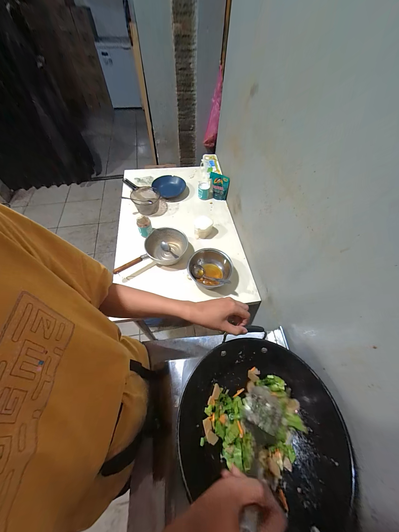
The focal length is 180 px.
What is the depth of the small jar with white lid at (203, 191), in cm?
105.5
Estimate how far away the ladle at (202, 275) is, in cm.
76.2
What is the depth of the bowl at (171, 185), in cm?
109.0
